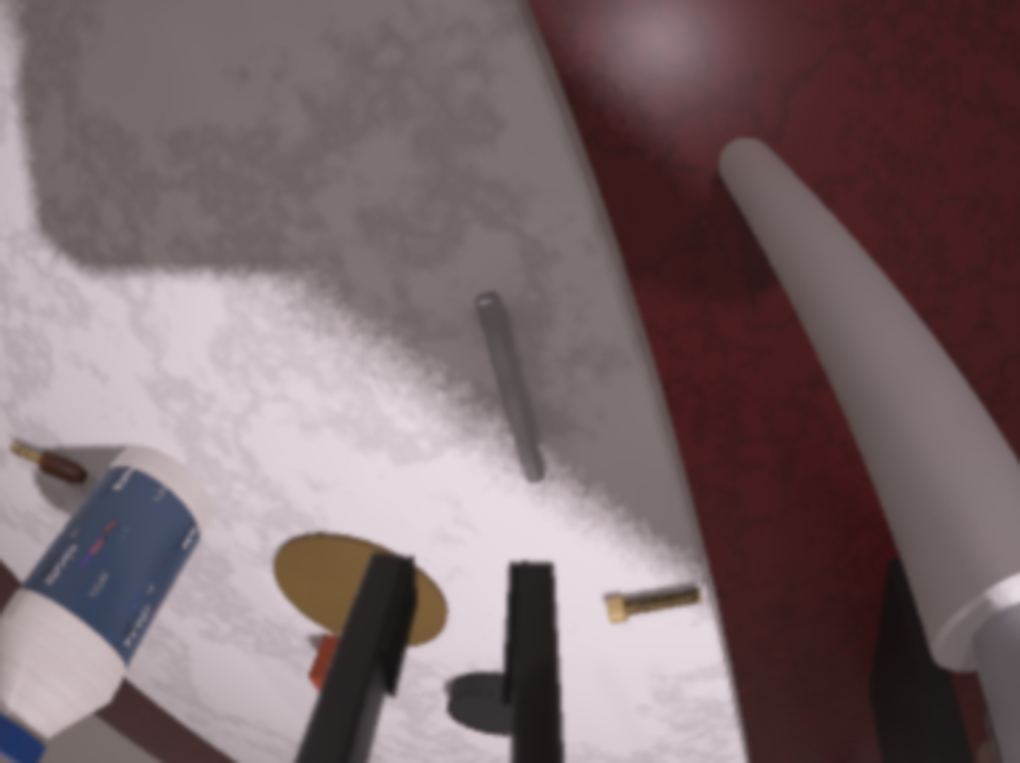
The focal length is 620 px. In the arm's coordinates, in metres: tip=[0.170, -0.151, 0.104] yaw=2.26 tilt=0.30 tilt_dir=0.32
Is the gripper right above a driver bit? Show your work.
Driver bit: at (510, 382)
Spot straight below the gripper: (527, 321)
Offset right in the picture ~ -0.004 m
Offset up in the picture ~ -0.019 m
Picture right, in the arm's axes = (cos(yaw), sin(yaw)) = (cos(2.26), sin(2.26)) = (-0.636, 0.772)
Picture up, in the arm's axes = (-sin(yaw), cos(yaw)) = (-0.772, -0.636)
Move = offset right * picture right + offset up * picture up = -0.004 * (-0.636, 0.772) + (-0.019) * (-0.772, -0.636) = (0.017, 0.009) m
Goal = tip + move = (0.170, -0.151) + (0.017, 0.009) = (0.187, -0.142) m
Length of the move = sqrt(0.017**2 + 0.009**2) = 0.019 m
Lined up (within 0.02 m)? 0.019 < 0.02, so yes
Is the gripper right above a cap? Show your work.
Cap: at (478, 702)
Spot straight below the gripper: (527, 321)
Offset right in the picture ~ -0.018 m
Offset up in the picture ~ -0.230 m
Picture right, in the arm's axes = (cos(yaw), sin(yaw)) = (cos(2.26), sin(2.26)) = (-0.636, 0.772)
Picture up, in the arm's axes = (-sin(yaw), cos(yaw)) = (-0.772, -0.636)
Move = offset right * picture right + offset up * picture up = -0.018 * (-0.636, 0.772) + (-0.230) * (-0.772, -0.636) = (0.189, 0.132) m
Goal = tip + move = (0.170, -0.151) + (0.189, 0.132) = (0.359, -0.019) m
Length of the move = sqrt(0.189**2 + 0.132**2) = 0.231 m
Lined up (within 0.02 m)? 0.231 >= 0.02, so no
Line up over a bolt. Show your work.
Bolt: at (651, 603)
Spot straight below the gripper: (527, 321)
Offset right in the picture ~ 0.060 m
Offset up in the picture ~ -0.128 m
Picture right, in the arm's axes = (cos(yaw), sin(yaw)) = (cos(2.26), sin(2.26)) = (-0.636, 0.772)
Picture up, in the arm's axes = (-sin(yaw), cos(yaw)) = (-0.772, -0.636)
Move = offset right * picture right + offset up * picture up = 0.060 * (-0.636, 0.772) + (-0.128) * (-0.772, -0.636) = (0.061, 0.128) m
Goal = tip + move = (0.170, -0.151) + (0.061, 0.128) = (0.231, -0.023) m
Length of the move = sqrt(0.061**2 + 0.128**2) = 0.142 m
Already lined up (within 0.02 m)? 0.142 >= 0.02, so no
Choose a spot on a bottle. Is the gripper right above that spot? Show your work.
Bottle: at (91, 600)
Spot straight below the gripper: (527, 321)
Offset right in the picture ~ -0.158 m
Offset up in the picture ~ -0.088 m
Picture right, in the arm's axes = (cos(yaw), sin(yaw)) = (cos(2.26), sin(2.26)) = (-0.636, 0.772)
Picture up, in the arm's axes = (-sin(yaw), cos(yaw)) = (-0.772, -0.636)
Move = offset right * picture right + offset up * picture up = -0.158 * (-0.636, 0.772) + (-0.088) * (-0.772, -0.636) = (0.168, -0.066) m
Goal = tip + move = (0.170, -0.151) + (0.168, -0.066) = (0.338, -0.217) m
Length of the move = sqrt(0.168**2 + (-0.066)**2) = 0.180 m
Lined up (within 0.02 m)? 0.180 >= 0.02, so no
